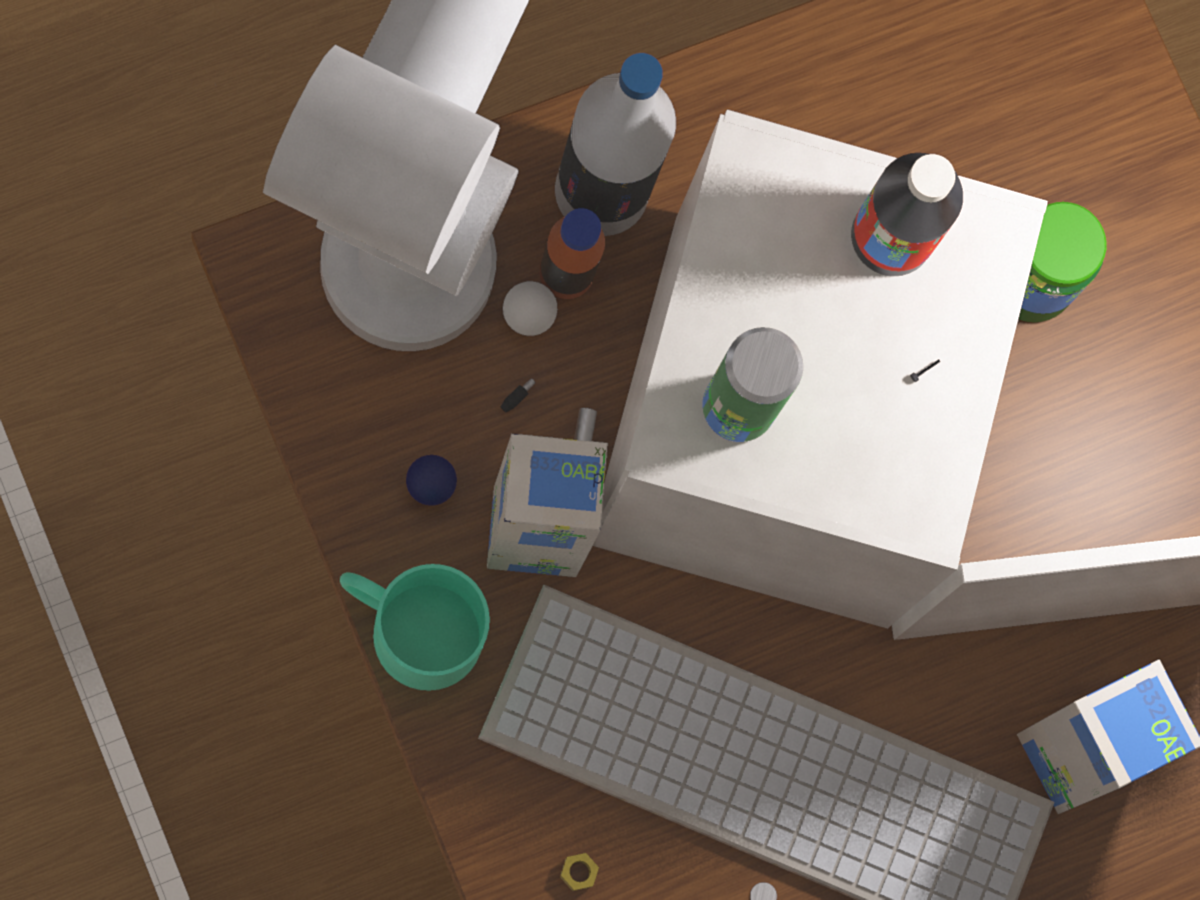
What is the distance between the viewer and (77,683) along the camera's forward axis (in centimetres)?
245.0

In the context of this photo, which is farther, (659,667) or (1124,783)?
(659,667)

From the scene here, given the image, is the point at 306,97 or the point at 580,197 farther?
the point at 580,197

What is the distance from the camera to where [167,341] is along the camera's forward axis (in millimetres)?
3454

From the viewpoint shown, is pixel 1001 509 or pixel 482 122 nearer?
pixel 482 122

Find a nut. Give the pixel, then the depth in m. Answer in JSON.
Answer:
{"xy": [590, 866], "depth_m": 2.558}

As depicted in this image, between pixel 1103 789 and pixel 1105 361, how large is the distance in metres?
0.398

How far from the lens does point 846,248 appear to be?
240.5 cm

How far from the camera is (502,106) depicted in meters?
3.540

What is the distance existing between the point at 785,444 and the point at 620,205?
311 mm

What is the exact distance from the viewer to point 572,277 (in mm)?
2596

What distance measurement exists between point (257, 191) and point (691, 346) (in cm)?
121.1

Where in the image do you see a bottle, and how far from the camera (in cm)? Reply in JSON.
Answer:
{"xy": [617, 145], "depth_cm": 247.3}

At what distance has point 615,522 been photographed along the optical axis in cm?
251.6

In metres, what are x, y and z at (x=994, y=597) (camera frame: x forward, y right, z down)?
(2.459, 0.291, 0.109)

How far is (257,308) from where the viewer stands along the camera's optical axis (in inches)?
103.81

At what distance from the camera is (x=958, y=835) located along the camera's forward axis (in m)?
2.587

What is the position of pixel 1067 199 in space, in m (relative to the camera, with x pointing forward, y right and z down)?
(2.720, 0.382, -0.204)

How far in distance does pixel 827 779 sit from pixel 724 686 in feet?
0.352
